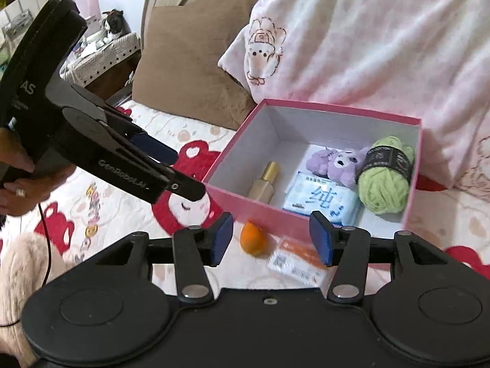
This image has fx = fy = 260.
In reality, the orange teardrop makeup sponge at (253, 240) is 2 in wide.
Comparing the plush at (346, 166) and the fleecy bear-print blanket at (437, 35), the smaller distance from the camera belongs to the fleecy bear-print blanket.
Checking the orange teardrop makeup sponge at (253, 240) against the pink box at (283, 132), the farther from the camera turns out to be the pink box.
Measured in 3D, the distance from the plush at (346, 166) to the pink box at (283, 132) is 7 in.
